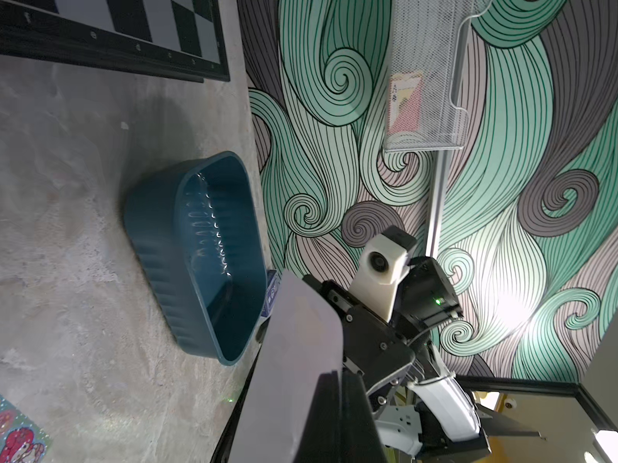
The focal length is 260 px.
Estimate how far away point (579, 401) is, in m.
0.793
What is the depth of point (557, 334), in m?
0.765
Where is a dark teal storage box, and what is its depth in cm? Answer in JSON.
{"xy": [190, 216], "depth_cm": 33.7}
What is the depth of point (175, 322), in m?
0.298
